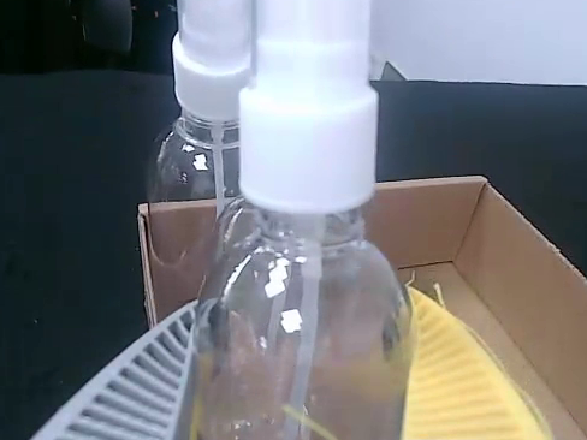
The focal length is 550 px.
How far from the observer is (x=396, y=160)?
0.38m

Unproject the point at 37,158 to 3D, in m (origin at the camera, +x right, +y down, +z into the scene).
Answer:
(-0.145, -0.035, 0.313)

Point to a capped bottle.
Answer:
[303,285]

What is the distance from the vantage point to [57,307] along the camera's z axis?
0.23m

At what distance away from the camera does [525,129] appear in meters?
0.45

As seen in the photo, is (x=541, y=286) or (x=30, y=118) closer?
(x=541, y=286)

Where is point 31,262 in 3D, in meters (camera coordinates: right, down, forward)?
(-0.118, 0.019, 0.250)

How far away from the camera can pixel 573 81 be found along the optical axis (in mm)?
828

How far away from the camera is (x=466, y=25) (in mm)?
1055

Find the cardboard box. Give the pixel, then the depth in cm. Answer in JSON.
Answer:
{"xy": [528, 273], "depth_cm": 23.6}

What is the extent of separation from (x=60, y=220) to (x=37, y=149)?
69 mm

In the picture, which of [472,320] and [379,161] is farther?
[379,161]

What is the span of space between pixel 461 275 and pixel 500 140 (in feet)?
0.62

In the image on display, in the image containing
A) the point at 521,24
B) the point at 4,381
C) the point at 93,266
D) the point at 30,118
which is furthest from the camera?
the point at 521,24

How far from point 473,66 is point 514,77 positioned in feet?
0.38

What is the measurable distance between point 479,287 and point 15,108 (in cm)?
29.8

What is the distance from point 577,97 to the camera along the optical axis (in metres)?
0.51

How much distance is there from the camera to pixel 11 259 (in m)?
0.25

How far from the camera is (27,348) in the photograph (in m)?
0.21
